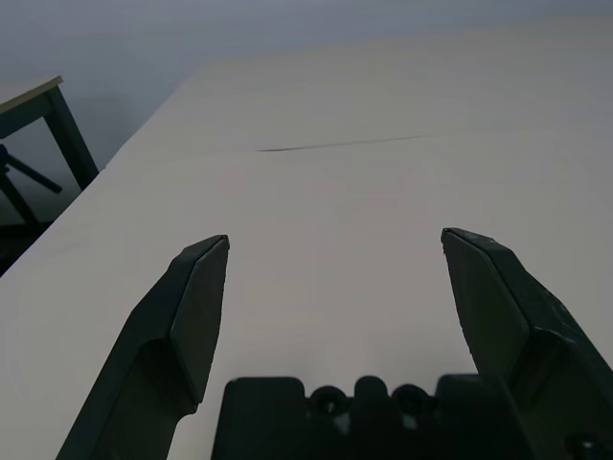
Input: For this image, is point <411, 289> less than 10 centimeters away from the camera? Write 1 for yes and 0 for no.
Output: 0
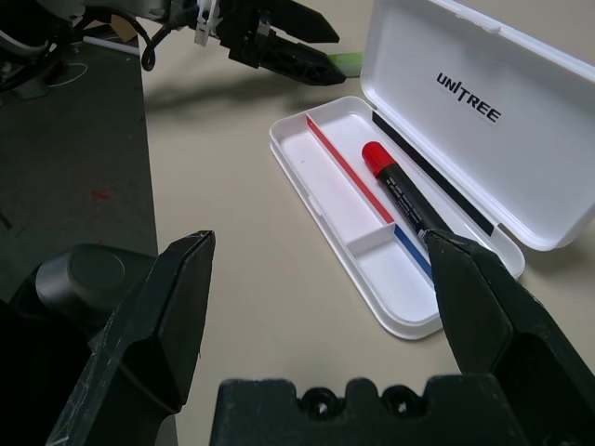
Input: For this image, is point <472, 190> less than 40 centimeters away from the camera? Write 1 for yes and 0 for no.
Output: 1
